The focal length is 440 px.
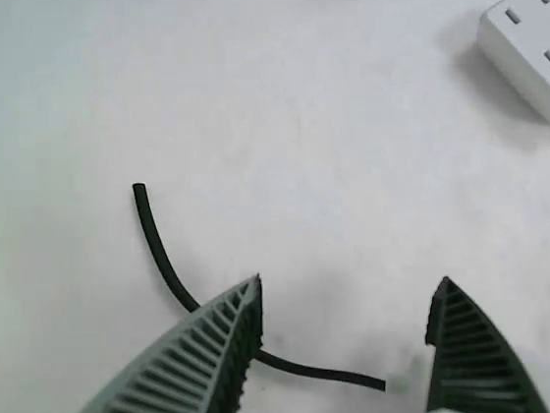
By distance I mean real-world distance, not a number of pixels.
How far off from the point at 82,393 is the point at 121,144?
103 mm

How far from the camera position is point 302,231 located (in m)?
0.174

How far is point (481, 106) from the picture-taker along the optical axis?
17.9 centimetres

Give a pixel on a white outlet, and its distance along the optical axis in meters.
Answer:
(547,43), 0.159 meters

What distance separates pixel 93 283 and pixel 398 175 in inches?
5.10

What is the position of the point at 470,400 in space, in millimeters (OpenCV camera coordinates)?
(36, 36, 82)

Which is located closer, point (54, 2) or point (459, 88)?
point (459, 88)

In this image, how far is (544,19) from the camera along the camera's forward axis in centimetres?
16.1

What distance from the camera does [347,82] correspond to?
0.632 feet

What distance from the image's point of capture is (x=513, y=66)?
169mm

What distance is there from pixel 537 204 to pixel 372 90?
0.078 metres

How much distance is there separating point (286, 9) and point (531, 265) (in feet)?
0.502

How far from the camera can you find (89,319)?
6.95 inches

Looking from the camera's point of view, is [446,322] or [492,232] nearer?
[446,322]

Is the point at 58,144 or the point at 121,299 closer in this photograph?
the point at 121,299

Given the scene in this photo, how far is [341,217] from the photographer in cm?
17.3

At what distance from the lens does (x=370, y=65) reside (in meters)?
0.194

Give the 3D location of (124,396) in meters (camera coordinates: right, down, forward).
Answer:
(-0.028, 0.035, 0.084)
